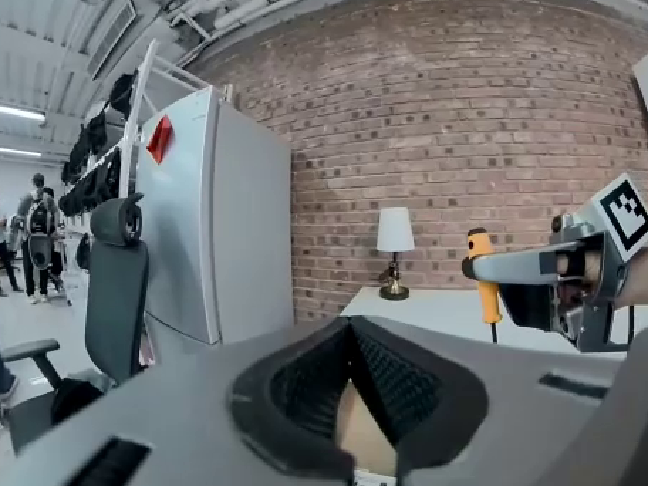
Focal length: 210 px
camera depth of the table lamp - 85.6 centimetres
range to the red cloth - 62.4 centimetres
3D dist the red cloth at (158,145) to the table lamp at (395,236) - 98.8 centimetres
